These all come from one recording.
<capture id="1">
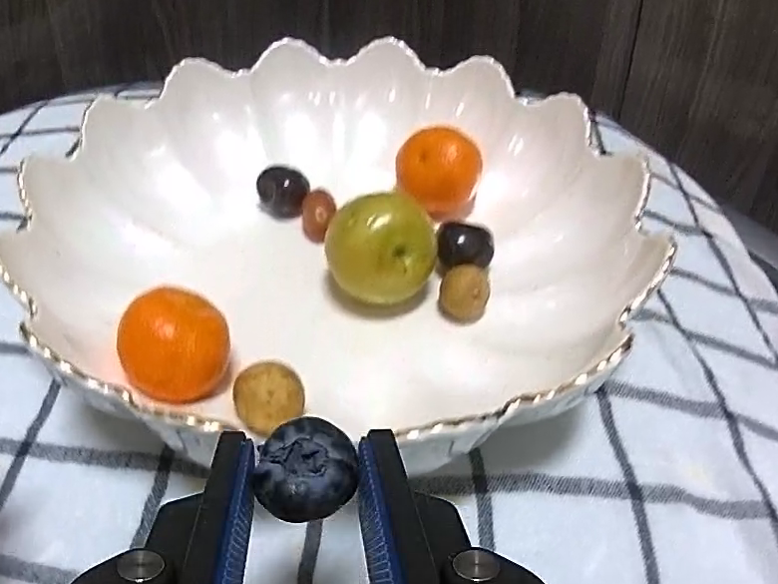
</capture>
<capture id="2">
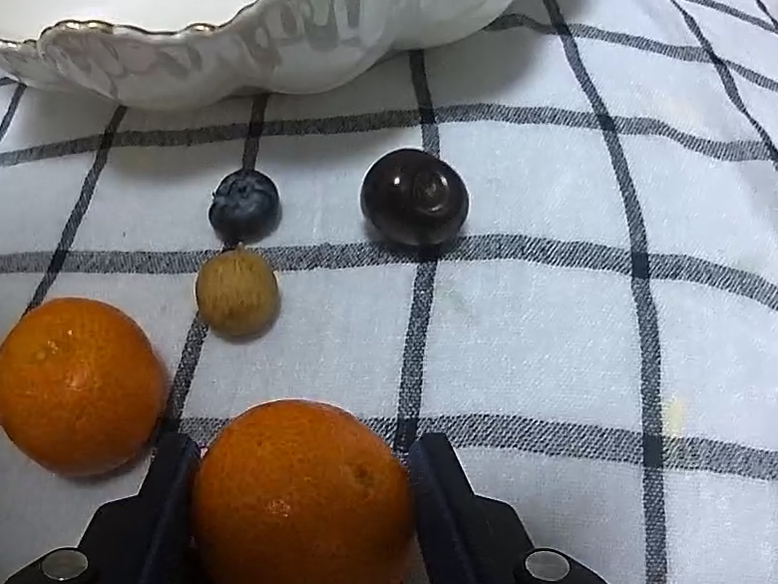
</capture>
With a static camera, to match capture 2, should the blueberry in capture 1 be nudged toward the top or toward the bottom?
toward the top
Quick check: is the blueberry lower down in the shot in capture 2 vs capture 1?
no
